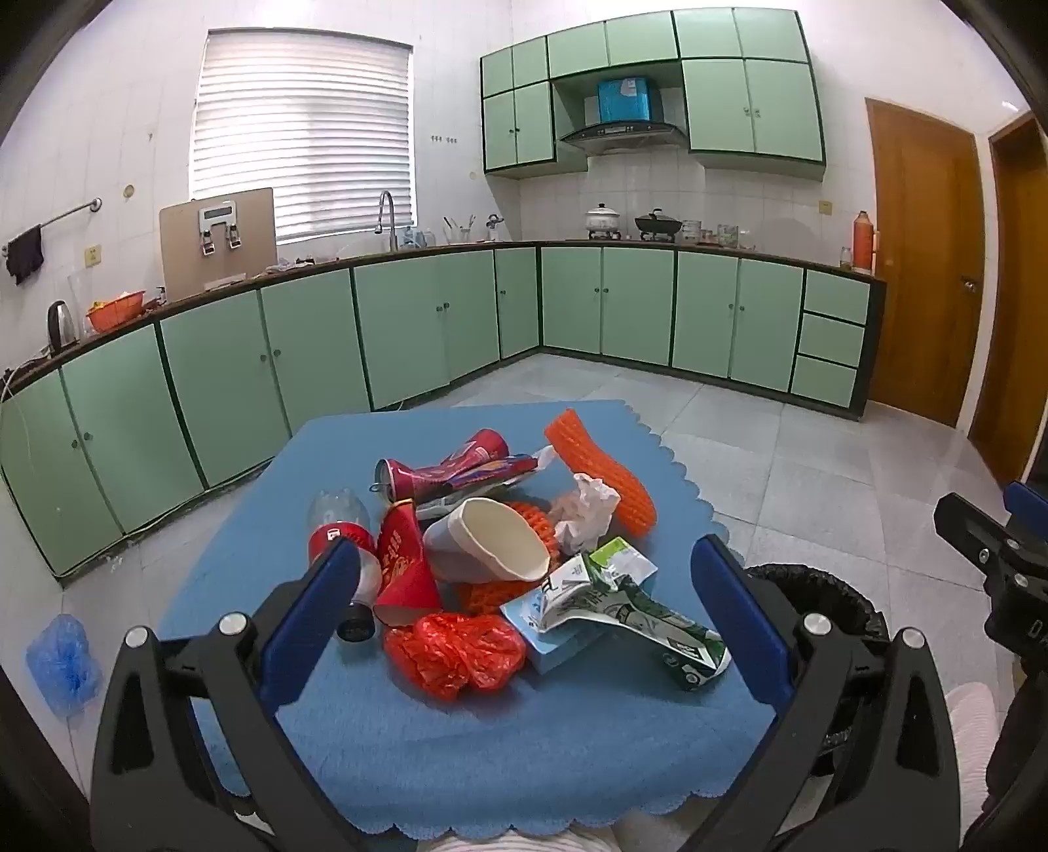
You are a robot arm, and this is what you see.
To check whether a tray fits between them, you run a ruler from the crumpled white tissue toward the red paper cone. Which way in the picture does it point, right or left? Answer: Left
Seen from the camera, does reaching the crumpled white tissue from its left put the hand between the red paper cone and the crumpled white tissue? Answer: Yes
